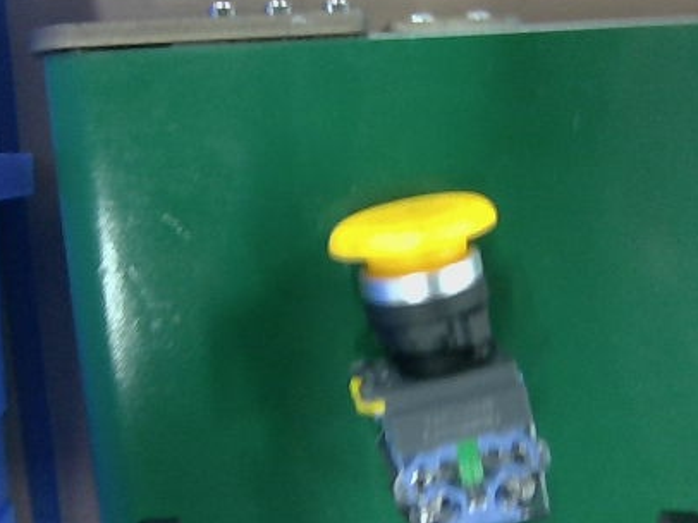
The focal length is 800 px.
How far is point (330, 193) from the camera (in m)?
0.200
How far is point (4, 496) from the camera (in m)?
0.267
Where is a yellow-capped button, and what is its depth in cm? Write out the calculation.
Position in the image: (422, 233)
Endpoints: (328, 249), (496, 221)
Span in the image = √((496 − 328)² + (249 − 221)²) = 170 px
True span ≈ 4.3 cm
Distance = focal length × true span ÷ span in the image = 800 × 4.3 ÷ 170 = 20.2 cm
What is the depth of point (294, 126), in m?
0.197
